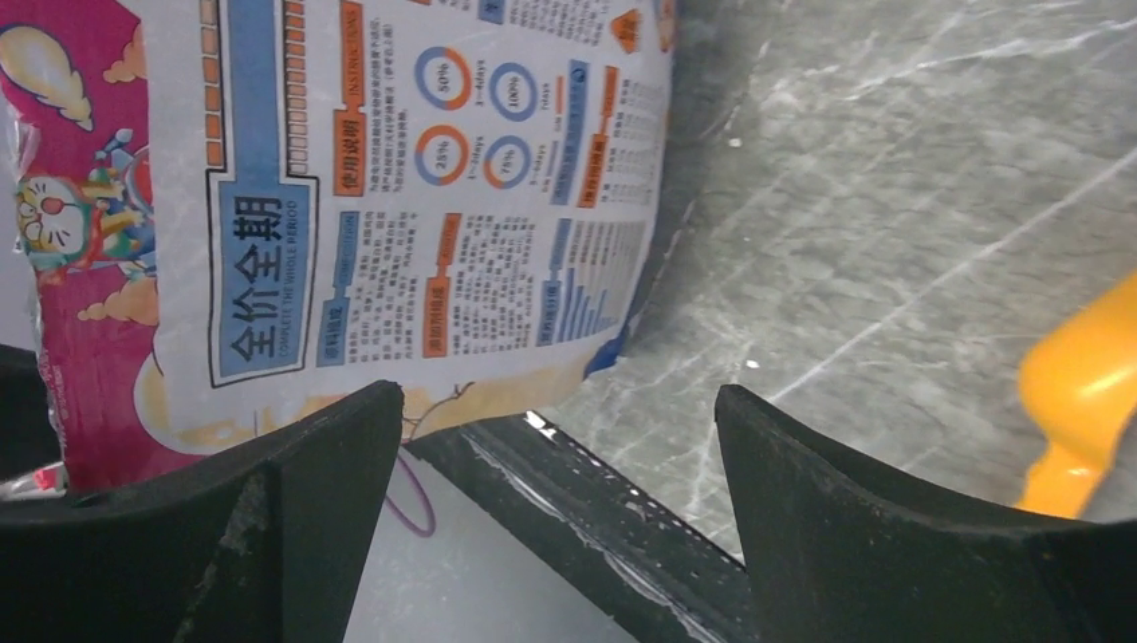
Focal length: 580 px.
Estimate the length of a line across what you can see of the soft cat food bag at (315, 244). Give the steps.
Actual size ≈ 27.8 cm
Endpoints: (20, 244), (646, 244)
Size in the image = 646 - 20 = 626 px
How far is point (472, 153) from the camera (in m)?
0.249
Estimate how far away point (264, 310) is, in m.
0.219
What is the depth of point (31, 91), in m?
0.157
